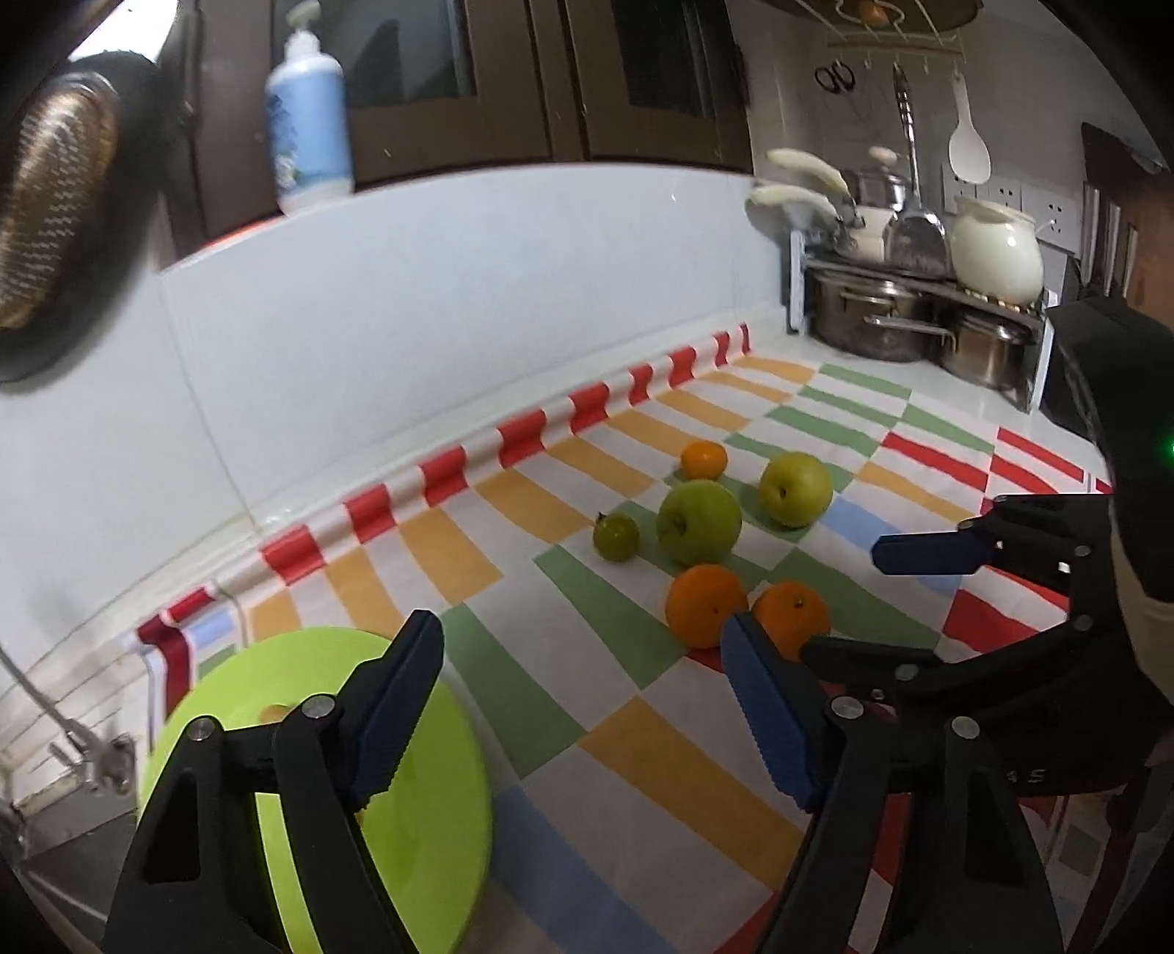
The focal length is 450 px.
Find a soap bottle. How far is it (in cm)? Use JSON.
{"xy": [323, 150], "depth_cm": 20.3}
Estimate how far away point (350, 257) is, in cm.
24.9
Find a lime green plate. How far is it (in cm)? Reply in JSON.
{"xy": [425, 833], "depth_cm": 13.6}
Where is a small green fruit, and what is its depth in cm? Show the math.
Location: (617, 534)
Opposite edges: (592, 538), (639, 538)
Size in pixels = 639 - 592 = 47 px
Physical size: about 2.8 cm
Depth = focal length * physical size / size in pixels = 450 * 2.8 / 47 = 26.8 cm
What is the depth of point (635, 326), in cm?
44.3
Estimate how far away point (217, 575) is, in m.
0.242
